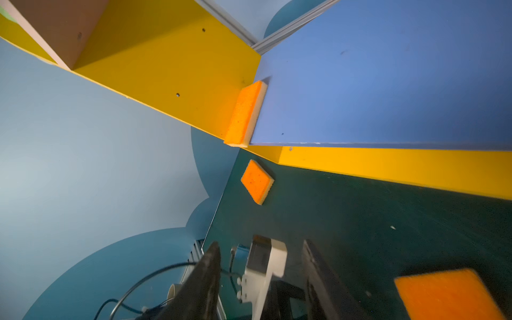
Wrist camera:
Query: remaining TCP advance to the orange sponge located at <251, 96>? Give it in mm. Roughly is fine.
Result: 276
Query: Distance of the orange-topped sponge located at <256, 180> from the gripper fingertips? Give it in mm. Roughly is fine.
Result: 389
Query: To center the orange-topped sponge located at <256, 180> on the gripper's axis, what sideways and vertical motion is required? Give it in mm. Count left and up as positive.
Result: [-3, -205]
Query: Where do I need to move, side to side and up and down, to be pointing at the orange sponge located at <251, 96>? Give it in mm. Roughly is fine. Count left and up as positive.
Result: [+7, +16]
